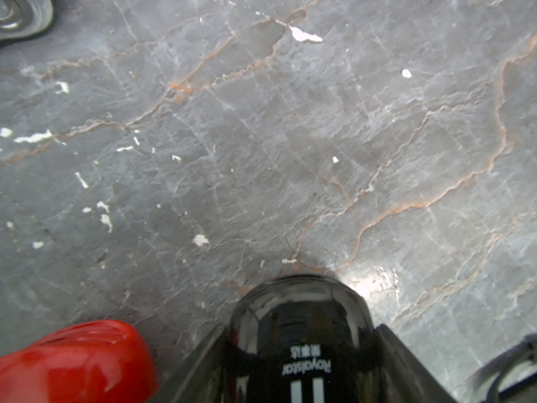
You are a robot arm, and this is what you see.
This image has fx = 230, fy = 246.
Relative to the camera, the glossy black electric shaver near (301, 334) sits at a depth of 7 cm.
